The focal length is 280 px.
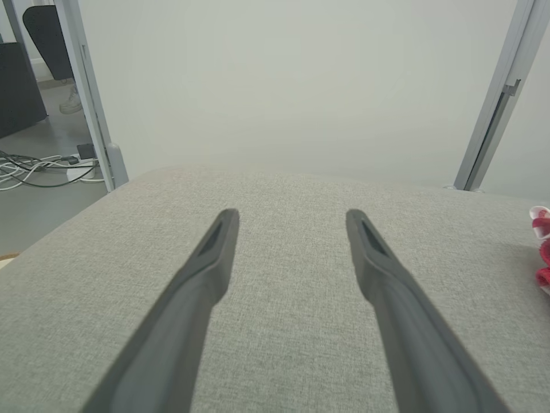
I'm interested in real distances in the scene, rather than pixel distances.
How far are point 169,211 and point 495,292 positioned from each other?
348 mm

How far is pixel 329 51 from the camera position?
0.601 meters

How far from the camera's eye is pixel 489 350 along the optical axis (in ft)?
0.606

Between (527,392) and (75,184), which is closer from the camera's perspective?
(527,392)

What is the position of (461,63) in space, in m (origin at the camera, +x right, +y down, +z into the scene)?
(0.391, -0.300, 0.542)

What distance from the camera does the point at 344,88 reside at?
0.632 meters

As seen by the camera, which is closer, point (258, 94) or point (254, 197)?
point (254, 197)

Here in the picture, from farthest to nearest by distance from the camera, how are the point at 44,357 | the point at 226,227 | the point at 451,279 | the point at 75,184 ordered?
the point at 75,184 > the point at 451,279 > the point at 44,357 > the point at 226,227

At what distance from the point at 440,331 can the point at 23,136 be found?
2220 millimetres

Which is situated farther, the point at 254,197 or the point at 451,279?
the point at 254,197

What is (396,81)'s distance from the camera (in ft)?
1.949

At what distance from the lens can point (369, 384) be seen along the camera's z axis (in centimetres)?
17.4

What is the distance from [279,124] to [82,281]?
570 mm

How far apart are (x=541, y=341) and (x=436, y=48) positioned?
57.5 cm

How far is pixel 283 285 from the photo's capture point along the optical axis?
241mm

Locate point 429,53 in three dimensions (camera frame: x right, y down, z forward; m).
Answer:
(0.325, -0.323, 0.549)

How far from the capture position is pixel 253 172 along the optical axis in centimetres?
46.0

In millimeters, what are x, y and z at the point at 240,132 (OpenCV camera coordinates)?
(-91, -199, 763)

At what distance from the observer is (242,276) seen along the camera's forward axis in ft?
0.828

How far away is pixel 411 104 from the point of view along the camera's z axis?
60.9 centimetres

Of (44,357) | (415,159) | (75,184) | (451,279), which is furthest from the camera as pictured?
(75,184)

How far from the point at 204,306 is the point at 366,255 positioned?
0.046m

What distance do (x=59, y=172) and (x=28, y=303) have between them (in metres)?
1.347
